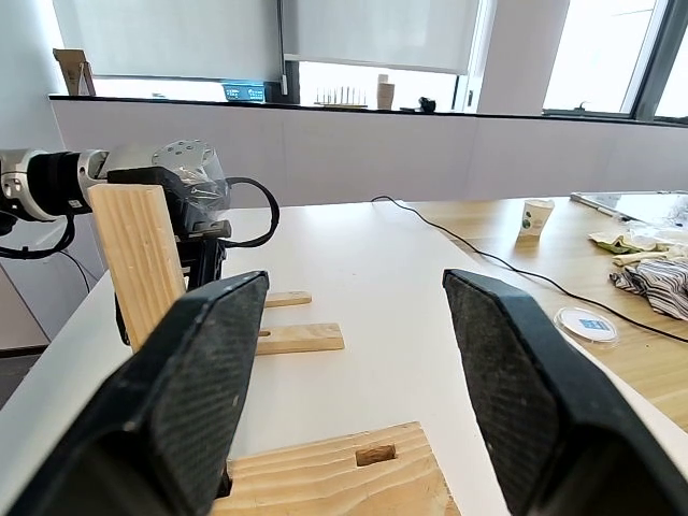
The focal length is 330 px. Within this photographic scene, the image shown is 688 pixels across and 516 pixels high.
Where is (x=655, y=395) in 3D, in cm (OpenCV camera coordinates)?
(38.9, 16.7, 41.7)

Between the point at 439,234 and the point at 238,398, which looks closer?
the point at 238,398

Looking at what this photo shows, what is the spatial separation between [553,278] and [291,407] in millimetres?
598

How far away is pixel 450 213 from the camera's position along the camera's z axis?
40.54 inches

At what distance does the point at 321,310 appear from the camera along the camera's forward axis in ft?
1.73

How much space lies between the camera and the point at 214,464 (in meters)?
0.07

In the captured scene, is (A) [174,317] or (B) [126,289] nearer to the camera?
(A) [174,317]

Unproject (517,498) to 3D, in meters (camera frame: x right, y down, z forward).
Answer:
(0.032, 0.046, 0.064)

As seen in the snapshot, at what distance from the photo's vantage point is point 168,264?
8.23 inches

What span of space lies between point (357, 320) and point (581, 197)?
1.18m

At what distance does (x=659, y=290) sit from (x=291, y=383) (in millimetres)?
695

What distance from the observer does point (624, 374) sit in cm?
44.8

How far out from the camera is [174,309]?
69 mm

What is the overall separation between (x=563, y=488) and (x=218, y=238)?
11.94 inches

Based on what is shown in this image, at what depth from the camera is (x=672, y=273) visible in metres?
0.63

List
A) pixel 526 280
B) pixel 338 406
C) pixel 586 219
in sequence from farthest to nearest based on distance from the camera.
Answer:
pixel 586 219
pixel 526 280
pixel 338 406

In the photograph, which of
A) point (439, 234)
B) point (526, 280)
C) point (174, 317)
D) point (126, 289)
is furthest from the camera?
point (439, 234)

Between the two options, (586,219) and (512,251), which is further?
(586,219)

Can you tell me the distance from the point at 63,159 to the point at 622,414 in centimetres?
42.5

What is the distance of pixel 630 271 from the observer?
0.67 m

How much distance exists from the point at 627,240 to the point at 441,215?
0.47 meters

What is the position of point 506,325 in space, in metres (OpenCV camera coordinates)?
(0.031, 0.012, 0.065)

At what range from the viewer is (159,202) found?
0.647ft
